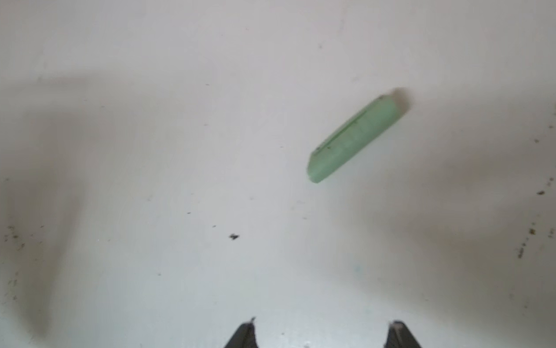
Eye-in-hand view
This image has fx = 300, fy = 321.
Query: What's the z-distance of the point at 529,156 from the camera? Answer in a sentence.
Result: Measured from the camera, the point at 529,156 is 118 mm away.
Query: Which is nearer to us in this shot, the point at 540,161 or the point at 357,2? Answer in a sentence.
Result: Between the point at 357,2 and the point at 540,161, the nearer to the camera turns out to be the point at 540,161.
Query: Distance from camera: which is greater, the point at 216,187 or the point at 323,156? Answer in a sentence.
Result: Of the point at 216,187 and the point at 323,156, the one sitting further away is the point at 216,187.
